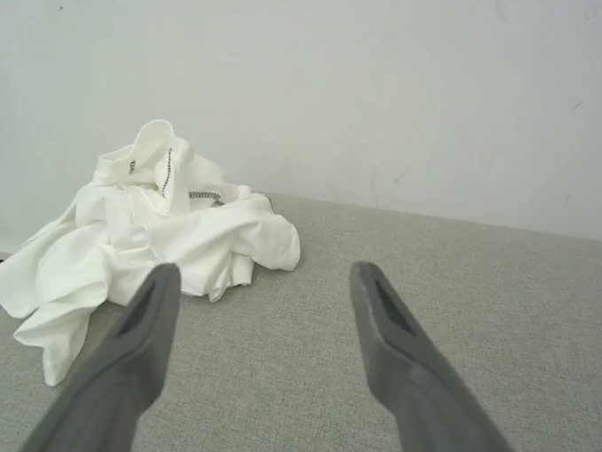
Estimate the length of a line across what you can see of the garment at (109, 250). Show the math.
Actual size ~ 23.8 cm
Edge pixels: (0, 303), (243, 185)
Size in pixels = sqrt((243 - 0)**2 + (303 - 185)**2) = 270 px
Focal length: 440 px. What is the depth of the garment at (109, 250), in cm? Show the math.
Depth = focal length * actual size / size in pixels = 440 * 23.8 / 270 = 38.8 cm
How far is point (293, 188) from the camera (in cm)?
71.2
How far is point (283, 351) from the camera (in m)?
0.301
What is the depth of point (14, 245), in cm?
100.3
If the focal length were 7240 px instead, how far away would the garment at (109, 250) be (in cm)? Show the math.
Depth = focal length * actual size / size in pixels = 7240 * 23.8 / 270 = 638.2 cm
